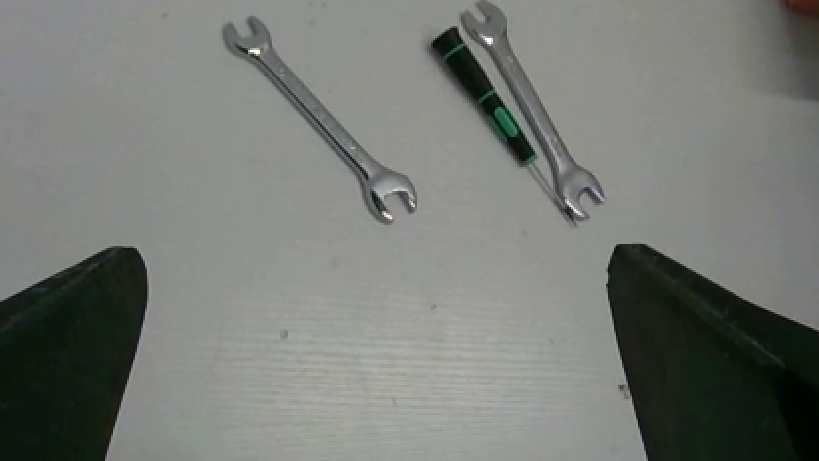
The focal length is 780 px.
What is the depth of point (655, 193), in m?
0.490
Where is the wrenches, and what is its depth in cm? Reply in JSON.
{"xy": [321, 118], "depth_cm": 41.2}
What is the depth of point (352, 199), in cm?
40.8
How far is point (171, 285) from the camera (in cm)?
35.9
